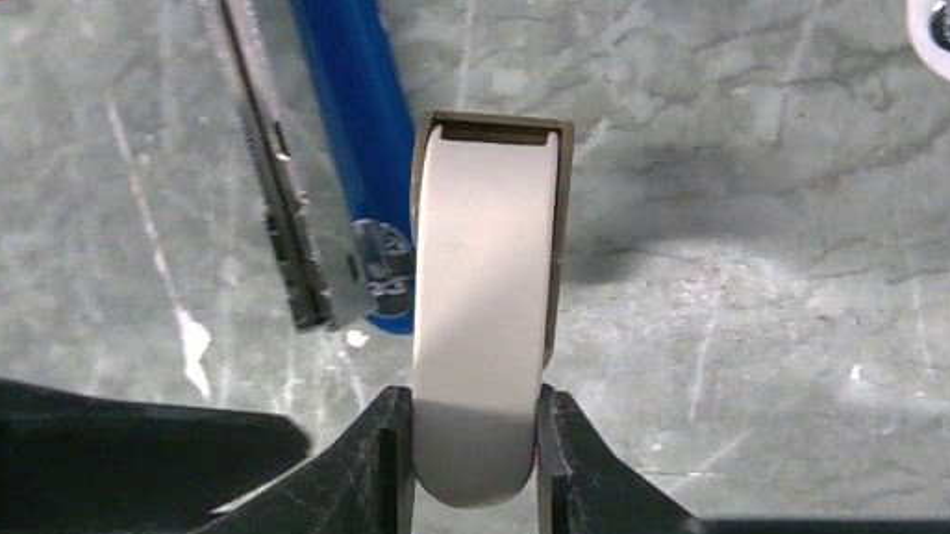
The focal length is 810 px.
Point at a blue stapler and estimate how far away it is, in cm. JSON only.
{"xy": [337, 225], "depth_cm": 20.4}
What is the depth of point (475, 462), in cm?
13.9
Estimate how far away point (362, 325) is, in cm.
24.7
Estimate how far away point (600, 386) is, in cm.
21.1
